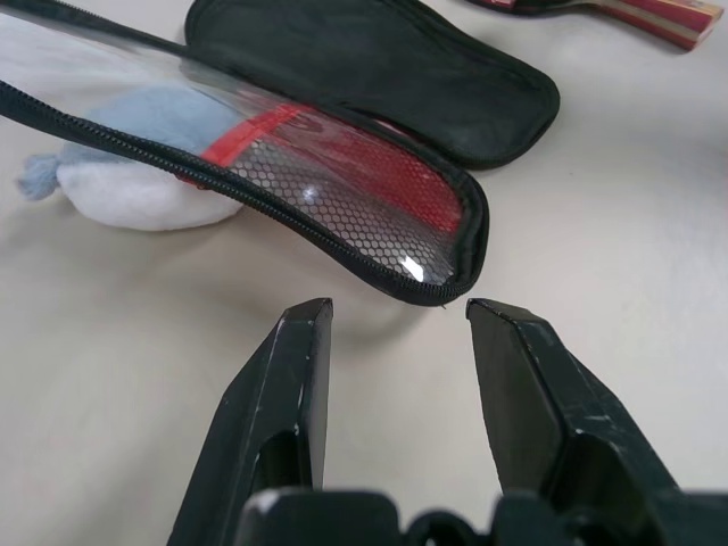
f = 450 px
Quick one: depth of the grey-white plush toy @ (125,170)? (in cm) Answer in a sentence.

It's roughly 17.8 centimeters from the lens.

Depth check: which is nearer the camera, pixel (466,229) or pixel (193,163)? Answer in a sentence.

I'd say pixel (193,163).

Tell me which of pixel (33,104) and pixel (457,200) is more distant from the lens. Answer in a sentence.

My answer is pixel (457,200).

Estimate how far pixel (193,163) lies from the grey-white plush toy @ (125,170) in the physical scene. (in cm) Tell me briefly.

Around 5.3 centimeters, point to point.

Is pixel (247,195) nearer to the camera than pixel (479,307), or the other way round? Answer in a sentence.

Pixel (479,307) is nearer.

Estimate the camera's range to pixel (514,314). (in cm) Tell me briefly.

Depth: 8.5 centimeters.

Distance from pixel (514,314) to pixel (33,104)? (in cm) Answer in a sentence.

That's roughly 14.7 centimeters.

